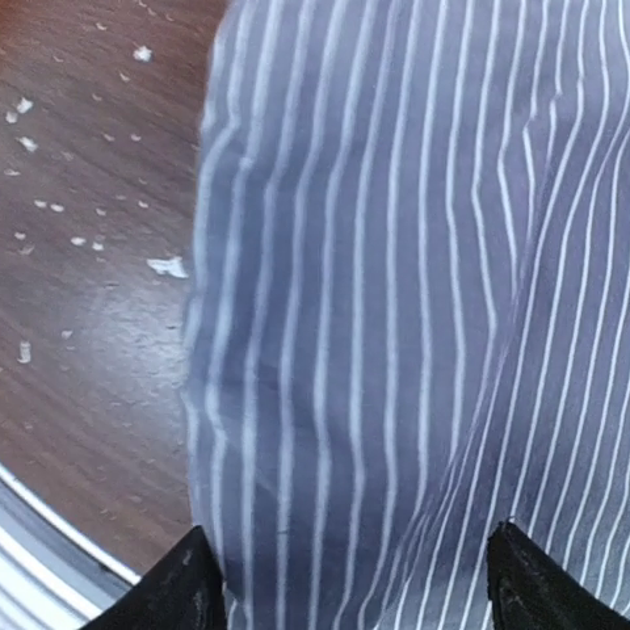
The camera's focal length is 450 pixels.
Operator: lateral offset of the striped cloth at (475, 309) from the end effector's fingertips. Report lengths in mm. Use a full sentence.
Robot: The off-center distance of the striped cloth at (475, 309) from the gripper centerline is 27 mm to the right.
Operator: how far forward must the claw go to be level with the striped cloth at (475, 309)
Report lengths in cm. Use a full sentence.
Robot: The approach-axis offset between the TCP and the striped cloth at (475, 309) is 2.7 cm.
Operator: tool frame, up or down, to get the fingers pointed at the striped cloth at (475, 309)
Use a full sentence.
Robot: In the tool frame, the vertical direction toward the striped cloth at (475, 309) is up.
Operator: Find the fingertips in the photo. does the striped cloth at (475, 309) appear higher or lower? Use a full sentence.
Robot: In the photo, the striped cloth at (475, 309) appears higher than the fingertips.
